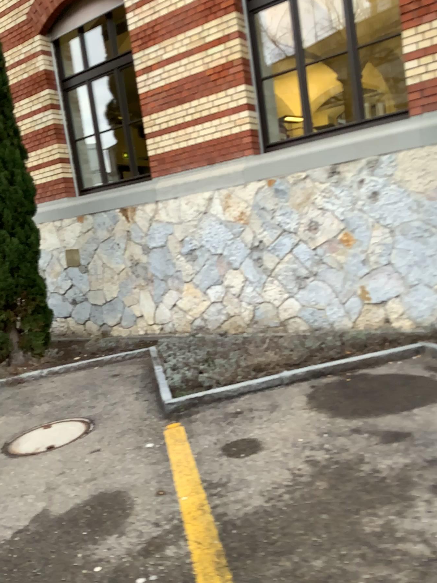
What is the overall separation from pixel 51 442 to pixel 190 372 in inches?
50.5

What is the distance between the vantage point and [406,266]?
5.00 meters

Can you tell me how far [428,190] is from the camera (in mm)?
4686

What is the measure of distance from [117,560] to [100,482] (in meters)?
0.83

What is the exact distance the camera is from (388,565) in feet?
6.52

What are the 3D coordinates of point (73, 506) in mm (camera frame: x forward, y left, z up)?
(2850, 799, -1183)

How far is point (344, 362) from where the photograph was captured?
448cm

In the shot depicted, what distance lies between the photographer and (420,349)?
178 inches

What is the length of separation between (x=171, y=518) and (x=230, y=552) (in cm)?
44

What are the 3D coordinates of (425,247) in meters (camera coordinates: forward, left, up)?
(4.80, -1.93, 0.41)

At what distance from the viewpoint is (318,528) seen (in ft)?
7.50

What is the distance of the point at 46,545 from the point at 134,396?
2208 millimetres

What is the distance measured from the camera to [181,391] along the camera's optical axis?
441 centimetres

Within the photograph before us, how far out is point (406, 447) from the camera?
2.85m

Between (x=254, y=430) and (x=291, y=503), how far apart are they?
0.96m

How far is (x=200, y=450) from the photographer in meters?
3.30

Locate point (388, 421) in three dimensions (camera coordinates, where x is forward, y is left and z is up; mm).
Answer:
(3228, -1063, -807)

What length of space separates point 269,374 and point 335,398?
0.87m
